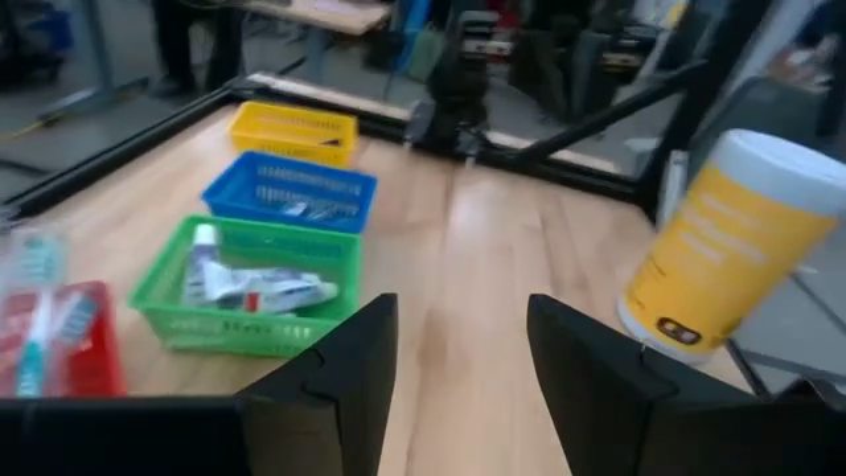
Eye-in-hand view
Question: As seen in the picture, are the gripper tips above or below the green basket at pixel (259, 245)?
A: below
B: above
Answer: A

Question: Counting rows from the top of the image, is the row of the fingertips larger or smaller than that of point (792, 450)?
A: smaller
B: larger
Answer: A

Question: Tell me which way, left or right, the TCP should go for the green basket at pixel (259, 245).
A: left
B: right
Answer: A

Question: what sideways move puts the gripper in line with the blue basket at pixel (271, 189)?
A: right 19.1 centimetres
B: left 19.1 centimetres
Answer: B

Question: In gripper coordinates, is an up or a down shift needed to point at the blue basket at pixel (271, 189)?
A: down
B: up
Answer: A

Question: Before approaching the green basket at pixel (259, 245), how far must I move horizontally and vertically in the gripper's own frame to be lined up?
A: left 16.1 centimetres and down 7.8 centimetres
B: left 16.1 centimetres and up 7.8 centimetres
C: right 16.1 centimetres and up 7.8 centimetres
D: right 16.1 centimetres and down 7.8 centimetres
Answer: A

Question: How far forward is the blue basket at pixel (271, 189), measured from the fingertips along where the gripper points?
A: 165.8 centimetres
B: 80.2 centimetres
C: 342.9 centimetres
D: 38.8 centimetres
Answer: D

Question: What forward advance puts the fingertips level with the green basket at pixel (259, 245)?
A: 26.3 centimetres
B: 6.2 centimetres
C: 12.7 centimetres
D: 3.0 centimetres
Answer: A

